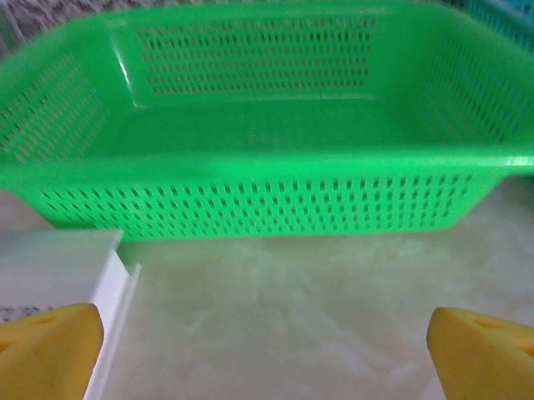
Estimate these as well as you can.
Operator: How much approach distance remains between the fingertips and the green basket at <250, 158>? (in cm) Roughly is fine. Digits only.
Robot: 7
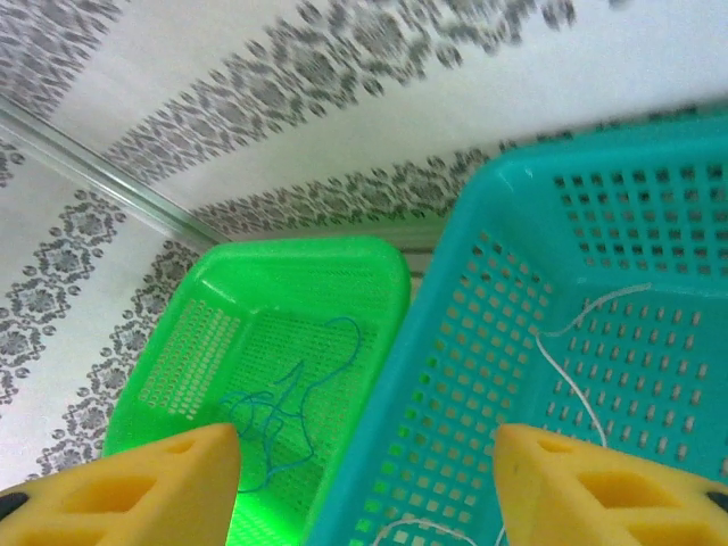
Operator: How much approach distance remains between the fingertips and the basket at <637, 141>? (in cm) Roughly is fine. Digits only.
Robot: 16
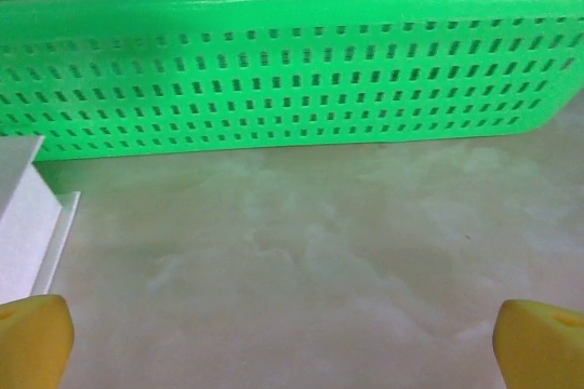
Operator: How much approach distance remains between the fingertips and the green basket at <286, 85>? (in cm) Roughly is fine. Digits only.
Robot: 9
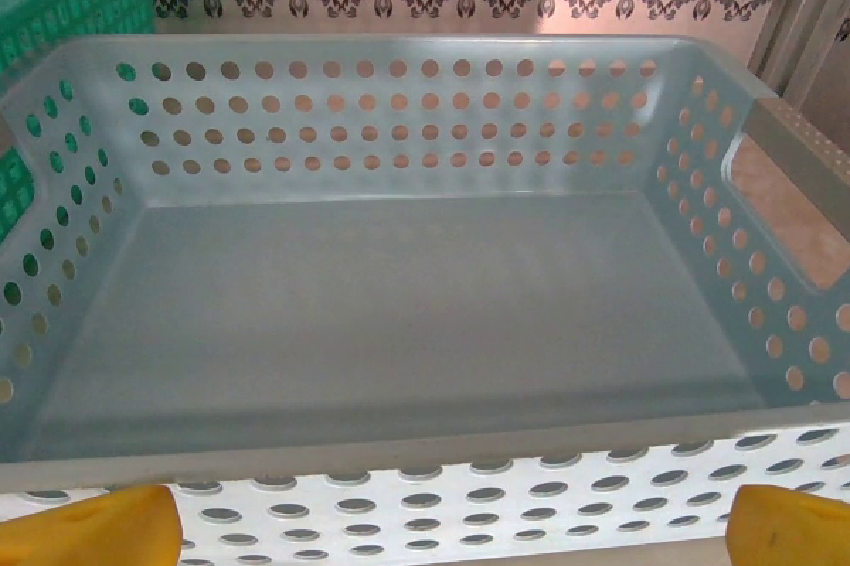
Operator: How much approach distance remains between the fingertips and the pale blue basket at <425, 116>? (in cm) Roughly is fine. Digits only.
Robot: 21
